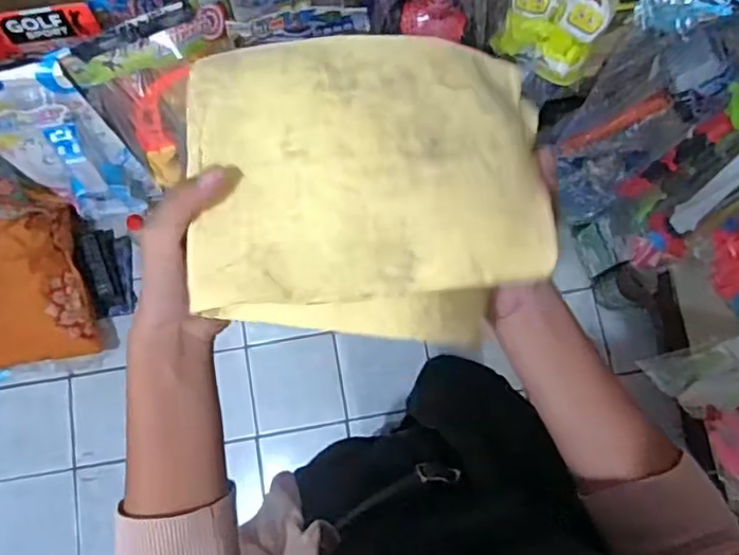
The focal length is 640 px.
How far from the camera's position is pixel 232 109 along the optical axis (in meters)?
0.353

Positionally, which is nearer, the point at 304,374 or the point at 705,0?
the point at 705,0

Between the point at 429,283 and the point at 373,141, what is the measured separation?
0.082 meters

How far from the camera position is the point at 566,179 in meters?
1.254

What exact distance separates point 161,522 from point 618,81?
0.860 meters

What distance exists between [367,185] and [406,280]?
0.055 meters

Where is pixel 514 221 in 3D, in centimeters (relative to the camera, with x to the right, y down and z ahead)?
(7.7, -2.9, 33.8)

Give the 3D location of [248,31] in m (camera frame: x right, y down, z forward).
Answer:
(-0.143, -0.291, 0.755)

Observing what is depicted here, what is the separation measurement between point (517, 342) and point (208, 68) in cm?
26.1

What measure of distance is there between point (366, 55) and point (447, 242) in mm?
115

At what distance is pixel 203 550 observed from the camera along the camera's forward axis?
378mm

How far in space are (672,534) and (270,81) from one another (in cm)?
36.0

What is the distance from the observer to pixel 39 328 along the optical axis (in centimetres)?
135.2

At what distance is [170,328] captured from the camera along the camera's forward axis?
37.4 centimetres

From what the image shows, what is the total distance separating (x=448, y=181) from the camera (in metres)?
0.340

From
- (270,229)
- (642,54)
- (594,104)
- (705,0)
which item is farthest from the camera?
(594,104)

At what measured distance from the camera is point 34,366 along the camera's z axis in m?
1.396

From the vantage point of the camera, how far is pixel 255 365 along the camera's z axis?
1408mm

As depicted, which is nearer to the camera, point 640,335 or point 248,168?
point 248,168

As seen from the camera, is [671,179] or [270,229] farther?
[671,179]

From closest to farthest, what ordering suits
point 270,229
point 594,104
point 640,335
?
point 270,229 < point 594,104 < point 640,335

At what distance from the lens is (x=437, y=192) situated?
34.0cm

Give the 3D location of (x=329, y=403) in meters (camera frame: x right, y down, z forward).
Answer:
(-0.088, 0.278, 1.415)
